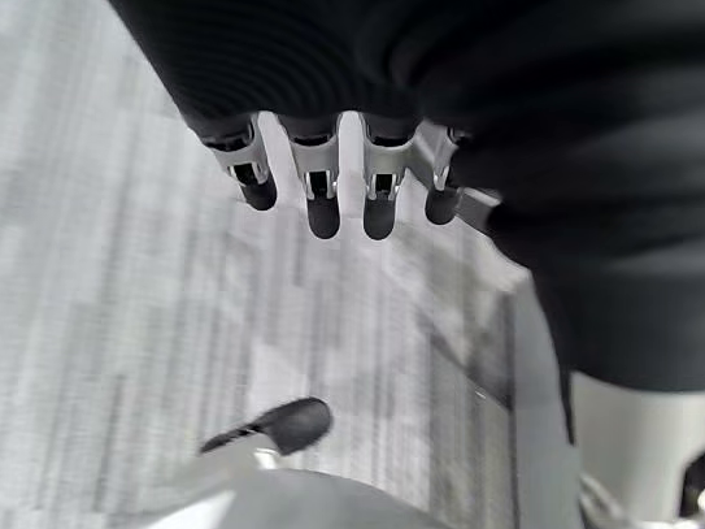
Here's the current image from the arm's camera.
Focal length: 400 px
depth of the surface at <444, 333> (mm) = 568
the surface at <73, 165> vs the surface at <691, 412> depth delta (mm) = 505
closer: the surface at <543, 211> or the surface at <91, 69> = surface at <543, 211>
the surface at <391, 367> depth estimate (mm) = 545
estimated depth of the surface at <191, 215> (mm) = 570
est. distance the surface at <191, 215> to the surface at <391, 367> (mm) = 345
